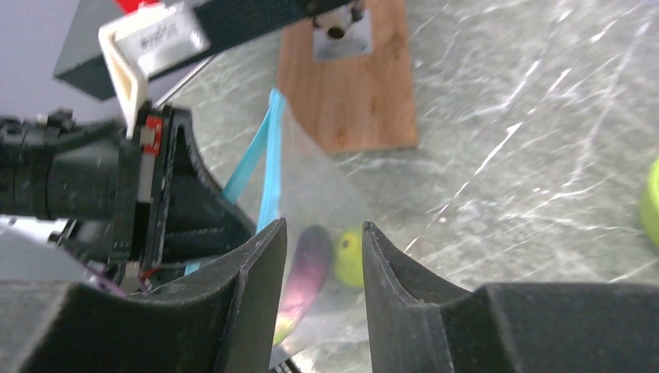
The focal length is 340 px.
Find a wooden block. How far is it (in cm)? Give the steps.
Position in the image: (350, 85)
Edges: (277, 84), (411, 71)
Size in the image = sqrt((411 - 277)^2 + (84 - 71)^2) = 135 px
Real size: about 22.0 cm
Depth = focal length * real size / size in the image = 340 * 22.0 / 135 = 55.4 cm
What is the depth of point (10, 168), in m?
0.172
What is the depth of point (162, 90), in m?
0.662
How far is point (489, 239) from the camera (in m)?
0.409
